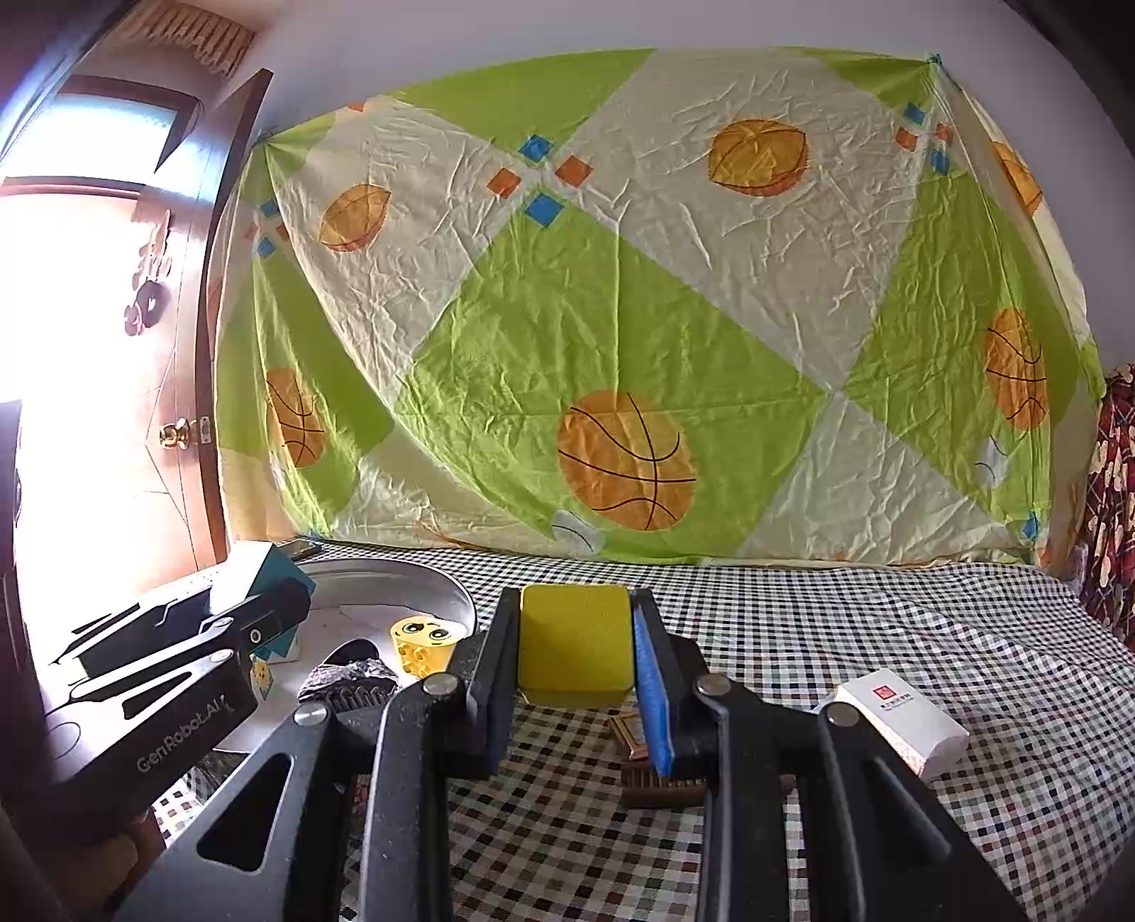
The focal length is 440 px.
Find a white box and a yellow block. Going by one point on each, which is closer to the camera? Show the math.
White box: pixel (877, 689), depth ≈ 17.4 cm
Yellow block: pixel (577, 645), depth ≈ 10.1 cm
Depths: 10.1 < 17.4
Closer to the camera: yellow block
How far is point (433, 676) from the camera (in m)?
0.08
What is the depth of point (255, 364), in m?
0.59
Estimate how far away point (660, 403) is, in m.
0.46
